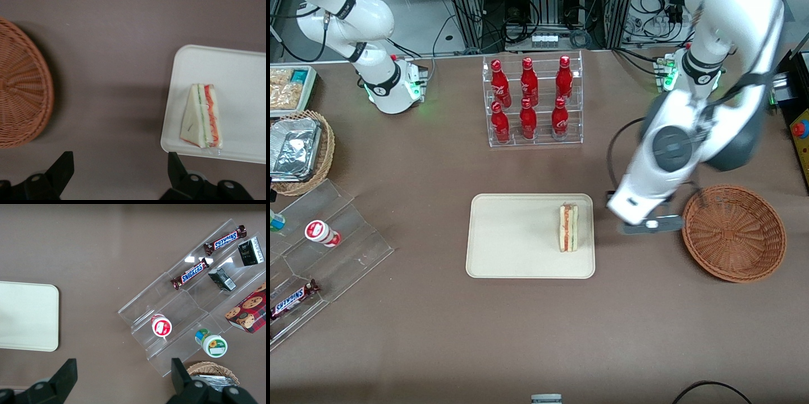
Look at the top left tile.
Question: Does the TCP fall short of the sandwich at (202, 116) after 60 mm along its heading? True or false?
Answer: true

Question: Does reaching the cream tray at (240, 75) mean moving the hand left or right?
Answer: right

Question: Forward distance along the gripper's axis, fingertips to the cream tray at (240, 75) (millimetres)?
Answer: about 214 mm

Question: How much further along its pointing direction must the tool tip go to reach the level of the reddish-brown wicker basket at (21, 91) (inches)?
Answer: about 8.7 in

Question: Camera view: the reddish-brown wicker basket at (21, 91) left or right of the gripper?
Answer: left

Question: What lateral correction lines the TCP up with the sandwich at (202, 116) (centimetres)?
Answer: right by 15.0 cm

